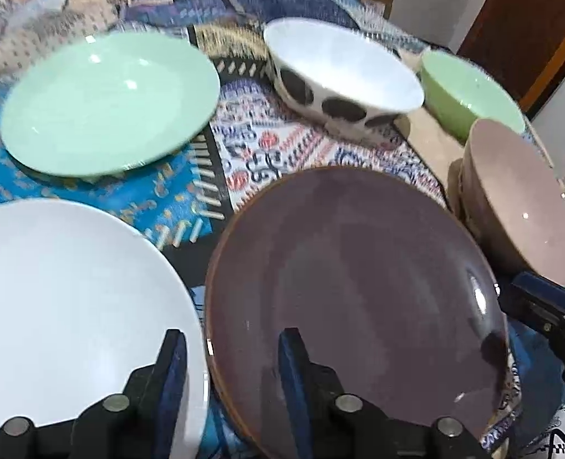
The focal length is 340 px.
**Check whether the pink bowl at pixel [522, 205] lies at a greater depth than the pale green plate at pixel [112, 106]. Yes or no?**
Yes

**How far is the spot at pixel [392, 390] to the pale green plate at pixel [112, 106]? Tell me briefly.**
Somewhere around 275 millimetres.

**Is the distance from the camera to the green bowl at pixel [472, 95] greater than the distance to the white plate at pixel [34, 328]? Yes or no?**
Yes

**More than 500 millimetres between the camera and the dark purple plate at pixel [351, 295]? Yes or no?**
No

